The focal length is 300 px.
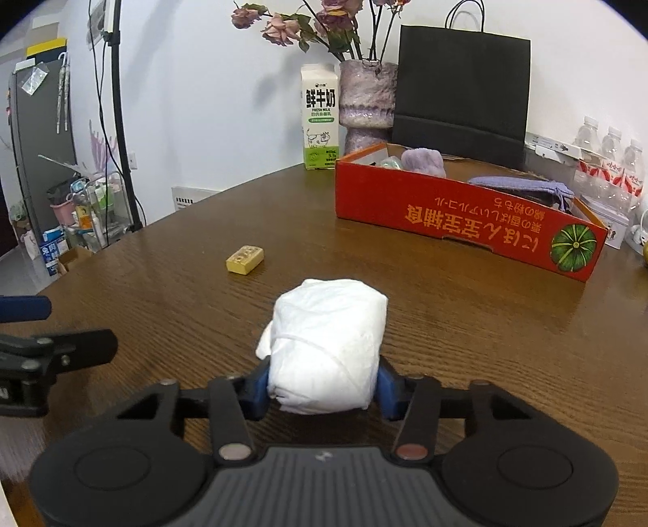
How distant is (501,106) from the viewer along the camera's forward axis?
1.257 ft

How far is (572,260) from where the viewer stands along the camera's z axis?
249mm

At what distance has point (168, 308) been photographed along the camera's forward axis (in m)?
0.22

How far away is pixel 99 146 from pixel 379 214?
2.00m

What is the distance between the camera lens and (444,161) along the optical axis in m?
0.46

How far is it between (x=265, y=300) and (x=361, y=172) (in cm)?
18.2

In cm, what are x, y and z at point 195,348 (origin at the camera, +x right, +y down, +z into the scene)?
(-8.6, 3.7, 18.5)

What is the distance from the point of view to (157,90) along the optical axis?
35.44 inches

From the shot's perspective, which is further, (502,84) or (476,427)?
(502,84)

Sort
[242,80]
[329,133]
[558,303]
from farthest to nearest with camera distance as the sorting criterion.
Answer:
[242,80] → [329,133] → [558,303]

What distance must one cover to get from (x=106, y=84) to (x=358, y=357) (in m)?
1.97

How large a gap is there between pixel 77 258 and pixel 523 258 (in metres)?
2.14

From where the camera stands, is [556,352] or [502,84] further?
[502,84]

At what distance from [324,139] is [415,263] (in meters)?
0.41

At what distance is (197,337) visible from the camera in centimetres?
19.4

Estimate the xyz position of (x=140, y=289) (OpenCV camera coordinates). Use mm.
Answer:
(-171, -3, 242)

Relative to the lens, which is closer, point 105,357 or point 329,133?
point 105,357

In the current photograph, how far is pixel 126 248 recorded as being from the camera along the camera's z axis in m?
0.32

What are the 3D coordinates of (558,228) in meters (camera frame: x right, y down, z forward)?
(0.246, -0.068, 0.241)

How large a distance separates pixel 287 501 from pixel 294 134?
0.85 m

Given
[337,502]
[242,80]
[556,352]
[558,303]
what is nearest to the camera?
[337,502]

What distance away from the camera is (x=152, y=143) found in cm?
107.7

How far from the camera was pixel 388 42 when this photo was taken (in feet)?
1.63
